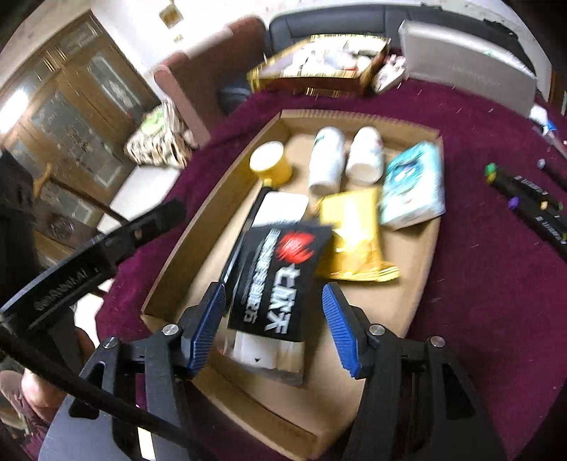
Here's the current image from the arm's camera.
The segment joining the surface at (436, 185) and the cardboard tray near (422, 262) has a length of 58 millimetres.
From the look of it, the black crab-logo packet near (280, 280) is 145 millimetres from the camera.
Seen from the camera, the surface at (259, 139) lies at a depth of 249 millimetres.
The range from the camera to the cardboard tray near (422, 262) is 126 millimetres.
Compared with the surface at (292, 318), the surface at (234, 365) is farther from the lens by 29 millimetres.
The camera is separated from the surface at (185, 114) by 1125 millimetres.
